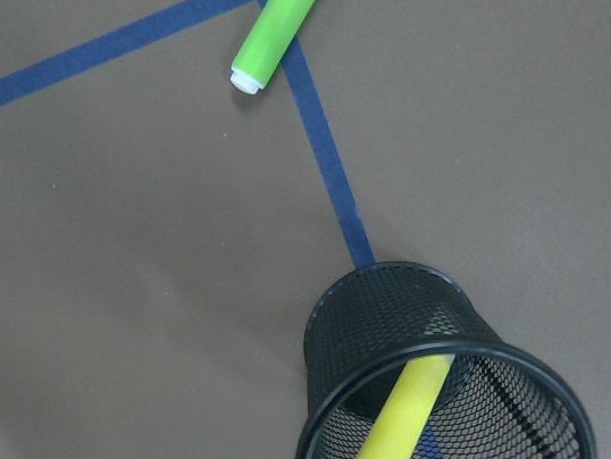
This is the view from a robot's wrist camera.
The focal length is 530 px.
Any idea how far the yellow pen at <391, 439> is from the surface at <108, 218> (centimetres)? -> I get 15.1 centimetres.
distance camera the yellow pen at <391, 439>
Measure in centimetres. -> 16.5 centimetres, roughly.
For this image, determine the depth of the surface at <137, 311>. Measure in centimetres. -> Close to 24.3 centimetres.
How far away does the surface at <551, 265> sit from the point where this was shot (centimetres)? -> I'd say 24.1 centimetres.
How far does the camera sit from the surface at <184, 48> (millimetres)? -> Estimated at 220 millimetres.
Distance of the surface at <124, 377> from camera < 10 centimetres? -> No.
